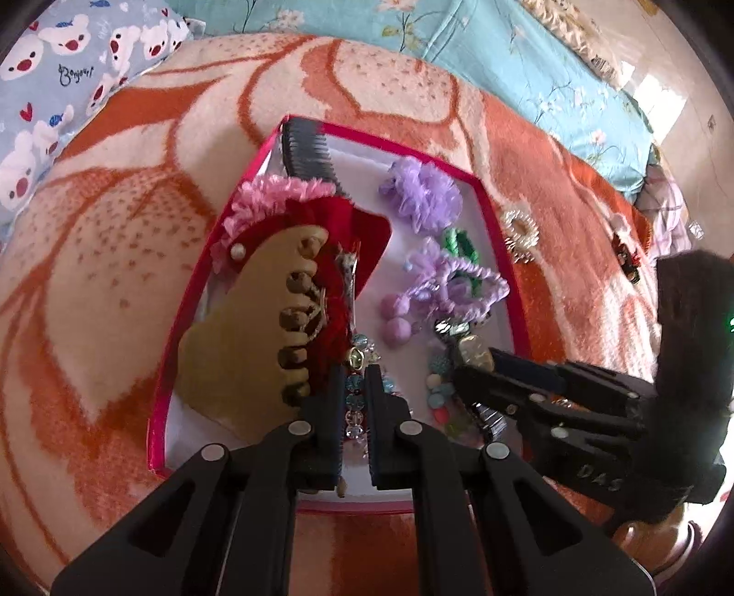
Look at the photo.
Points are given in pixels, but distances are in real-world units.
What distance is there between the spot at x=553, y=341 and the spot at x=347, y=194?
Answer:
The distance of the spot at x=553, y=341 from the spot at x=347, y=194 is about 9.4 inches.
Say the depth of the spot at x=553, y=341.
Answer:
Along the camera's viewing axis, the spot at x=553, y=341 is 9.0 inches out.
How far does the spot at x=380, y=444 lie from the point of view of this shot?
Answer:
The distance between the camera and the spot at x=380, y=444 comes out to 3.0 inches.
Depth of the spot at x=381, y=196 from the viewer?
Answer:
The spot at x=381, y=196 sits 9.1 inches from the camera.
